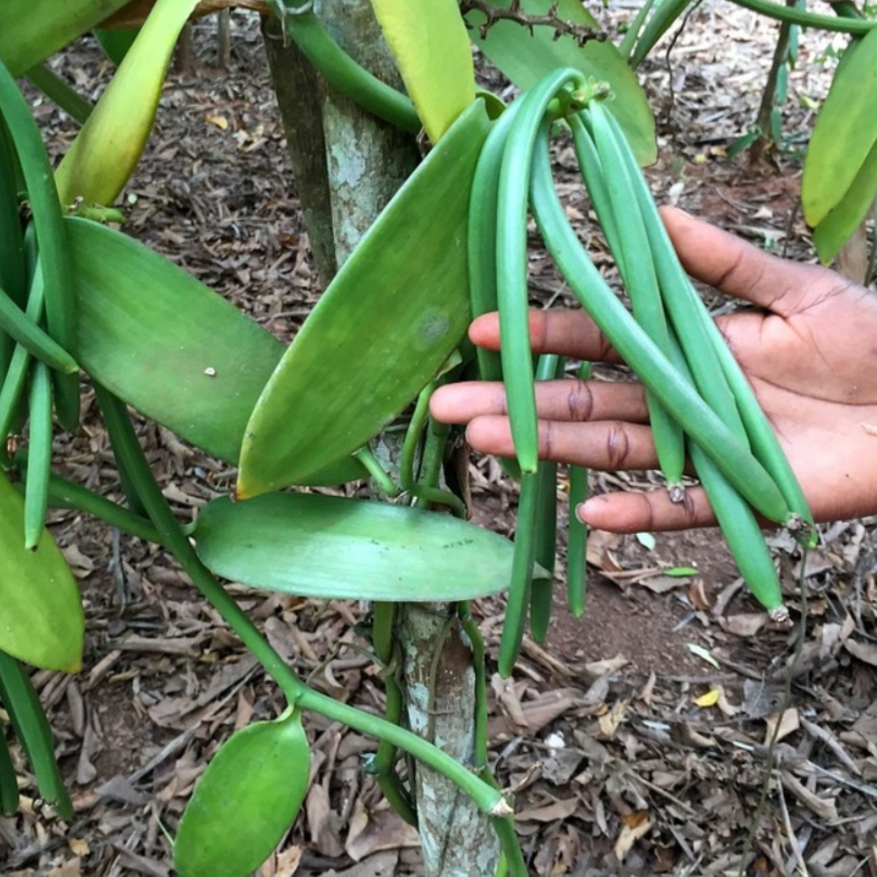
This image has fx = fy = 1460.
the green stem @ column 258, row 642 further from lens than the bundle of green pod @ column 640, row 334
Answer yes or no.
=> yes
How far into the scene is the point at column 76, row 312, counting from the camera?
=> 51.6 centimetres
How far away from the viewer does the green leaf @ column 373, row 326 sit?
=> 48.4 centimetres
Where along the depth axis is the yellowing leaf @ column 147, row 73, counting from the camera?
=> 51.4 centimetres
